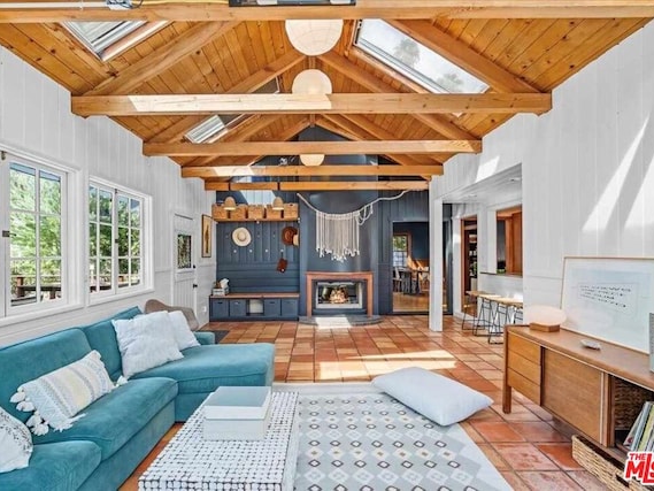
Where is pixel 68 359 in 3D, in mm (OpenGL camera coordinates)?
(-1668, -733, -2536)

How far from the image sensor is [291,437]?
2096 mm

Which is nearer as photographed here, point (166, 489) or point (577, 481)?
point (166, 489)

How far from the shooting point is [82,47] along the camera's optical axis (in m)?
3.04

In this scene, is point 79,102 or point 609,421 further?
point 79,102

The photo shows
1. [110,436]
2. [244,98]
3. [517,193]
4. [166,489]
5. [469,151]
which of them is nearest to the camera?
[166,489]

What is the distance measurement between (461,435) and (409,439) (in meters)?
0.40

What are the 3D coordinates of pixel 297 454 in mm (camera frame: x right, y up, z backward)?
(-180, -1247, -2399)

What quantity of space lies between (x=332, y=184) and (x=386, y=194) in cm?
186

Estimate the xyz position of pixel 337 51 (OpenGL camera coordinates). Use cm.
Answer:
(13, 247, -513)

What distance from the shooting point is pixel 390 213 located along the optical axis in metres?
8.51

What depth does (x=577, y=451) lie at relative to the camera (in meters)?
2.59

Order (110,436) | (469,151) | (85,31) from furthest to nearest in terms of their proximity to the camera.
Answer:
(469,151) > (85,31) > (110,436)

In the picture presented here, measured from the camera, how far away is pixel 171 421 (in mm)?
2988

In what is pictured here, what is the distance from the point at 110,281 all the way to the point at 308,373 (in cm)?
232

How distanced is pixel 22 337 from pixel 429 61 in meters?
4.44

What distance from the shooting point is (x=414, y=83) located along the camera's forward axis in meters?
4.86

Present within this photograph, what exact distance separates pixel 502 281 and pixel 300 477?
5.46 metres

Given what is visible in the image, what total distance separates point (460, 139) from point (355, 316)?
4.05 m

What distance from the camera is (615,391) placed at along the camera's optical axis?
2303mm

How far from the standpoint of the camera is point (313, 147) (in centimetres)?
477

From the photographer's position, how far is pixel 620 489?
2187 millimetres

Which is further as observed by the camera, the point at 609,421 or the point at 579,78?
the point at 579,78
